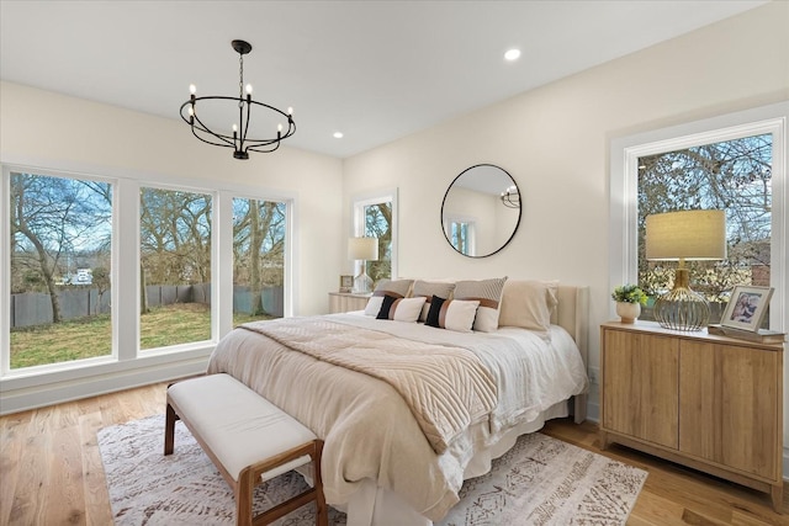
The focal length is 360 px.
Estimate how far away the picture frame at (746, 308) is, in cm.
199.0
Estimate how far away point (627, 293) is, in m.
2.424
